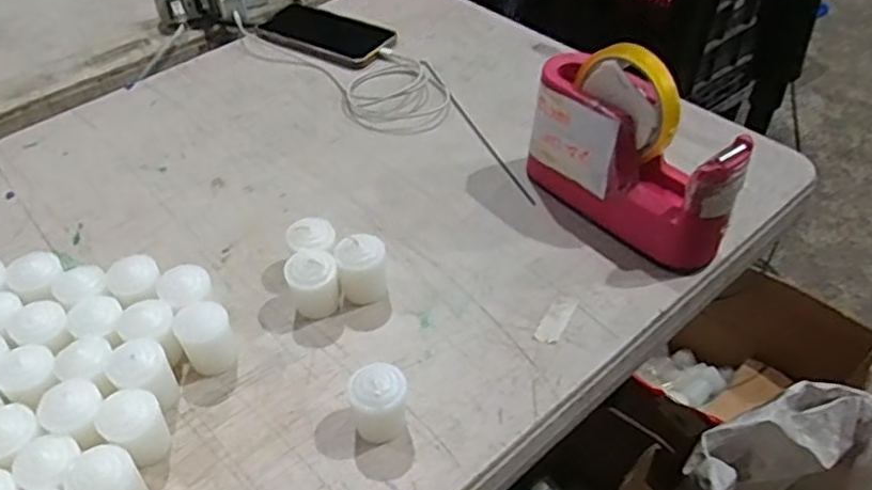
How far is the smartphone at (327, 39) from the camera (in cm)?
78.8
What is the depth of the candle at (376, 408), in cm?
44.5
